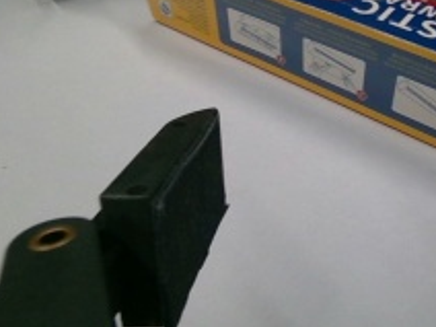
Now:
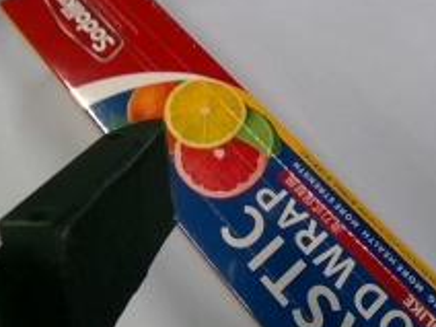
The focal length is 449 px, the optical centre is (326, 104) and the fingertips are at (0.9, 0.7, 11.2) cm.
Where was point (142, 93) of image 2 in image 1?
out of view
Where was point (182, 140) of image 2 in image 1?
out of view
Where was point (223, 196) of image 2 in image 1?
out of view
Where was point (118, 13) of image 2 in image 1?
out of view
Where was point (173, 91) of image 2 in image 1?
out of view
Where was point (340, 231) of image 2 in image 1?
[427, 0]
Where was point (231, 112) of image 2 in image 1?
out of view
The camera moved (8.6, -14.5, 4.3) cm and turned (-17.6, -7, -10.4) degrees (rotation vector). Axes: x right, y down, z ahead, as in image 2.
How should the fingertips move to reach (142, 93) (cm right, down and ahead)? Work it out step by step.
In image 1: out of view, so can't triangulate
Depth ≈ 17.1 cm
Right of the camera = (x − centre x) × depth ÷ focal length = (142 − 326) × 17.1 ÷ 449 = -7.0 cm
Down from the camera = (y − centre y) × depth ÷ focal length = (93 − 104) × 17.1 ÷ 449 = -0.4 cm
From the fingertips = (right, down, depth) − fingertips = (-7.0, -0.4, 17.1) − (0.9, 0.7, 11.2) = (-7.9, -1.1, 5.9) cm
Is that point where the fingertips would close? no
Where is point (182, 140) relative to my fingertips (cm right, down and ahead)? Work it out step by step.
In image 1: out of view, so can't triangulate
Depth ≈ 16.2 cm
Right of the camera = (x − centre x) × depth ÷ focal length = (182 − 326) × 16.2 ÷ 449 = -5.2 cm
Down from the camera = (y − centre y) × depth ÷ focal length = (140 − 104) × 16.2 ÷ 449 = 1.3 cm
From the fingertips = (right, down, depth) − fingertips = (-5.2, 1.3, 16.2) − (0.9, 0.7, 11.2) = (-6.1, 0.6, 5.0) cm
Is that point where the fingertips would close? no
